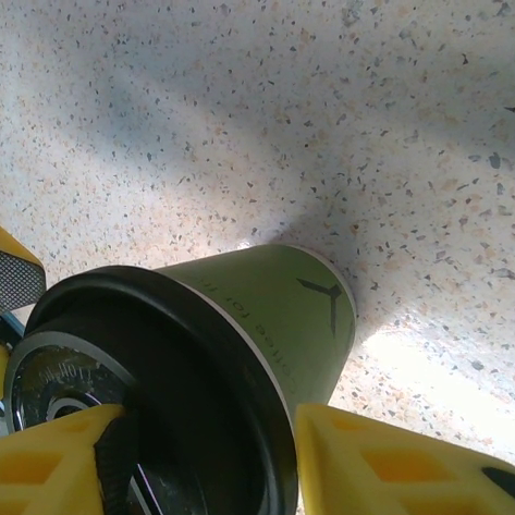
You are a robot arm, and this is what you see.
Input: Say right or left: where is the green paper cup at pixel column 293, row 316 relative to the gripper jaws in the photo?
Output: Right.
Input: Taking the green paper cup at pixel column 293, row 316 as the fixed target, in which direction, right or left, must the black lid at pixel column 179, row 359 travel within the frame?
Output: Right.
